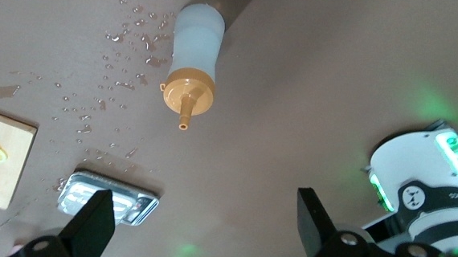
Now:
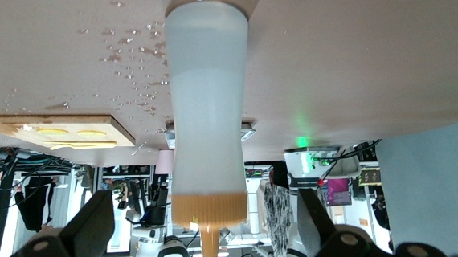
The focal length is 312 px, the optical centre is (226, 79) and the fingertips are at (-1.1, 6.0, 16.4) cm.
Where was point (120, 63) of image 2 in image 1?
[116, 45]
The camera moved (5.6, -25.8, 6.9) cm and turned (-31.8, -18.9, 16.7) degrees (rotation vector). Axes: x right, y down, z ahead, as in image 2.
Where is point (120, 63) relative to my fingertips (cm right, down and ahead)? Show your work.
Same point in image 1: (116, 45)
Lens distortion: small
With the camera's turn undone = (116, 45) rotated by (31.8, 18.9, -16.7) degrees = (179, -126)
Disparity in y = -126 - 63 = -189 px
Pixels from centre = -126 - 79 = -205 px
Depth = (focal length * move down - pixels from centre * move ahead) / disparity = (312 * (-25.8) - (-205) * 6.9) / (-189) = (-8049.6 - (-1414.5)) / (-189) = -6635.1 / (-189) = 35.1 cm
Right of the camera ≈ -12.1 cm
Down from the camera ≈ -1.7 cm
From the fingertips = (right, down, depth) - fingertips = (-12.1, -1.7, 35.1) - (-1.1, 6.0, 16.4) = (-11.0, -7.7, 18.7) cm
Would the fingertips close on that exact spot? no
